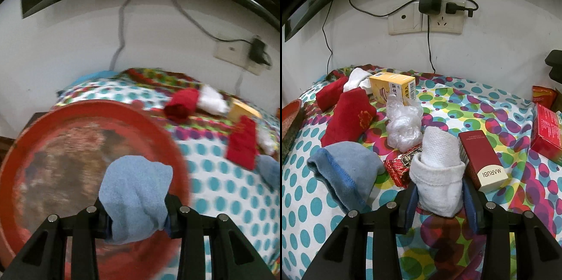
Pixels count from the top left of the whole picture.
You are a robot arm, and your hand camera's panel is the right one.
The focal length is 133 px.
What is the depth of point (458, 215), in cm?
10.8
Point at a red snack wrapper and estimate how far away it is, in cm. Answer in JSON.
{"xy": [402, 165], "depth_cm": 11.8}
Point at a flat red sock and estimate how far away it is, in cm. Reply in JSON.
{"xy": [348, 118], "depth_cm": 13.2}
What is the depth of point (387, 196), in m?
0.12
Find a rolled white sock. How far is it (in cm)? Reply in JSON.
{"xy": [438, 168], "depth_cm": 9.1}
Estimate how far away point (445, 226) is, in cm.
10.1
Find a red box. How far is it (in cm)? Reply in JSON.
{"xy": [550, 133], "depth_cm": 14.5}
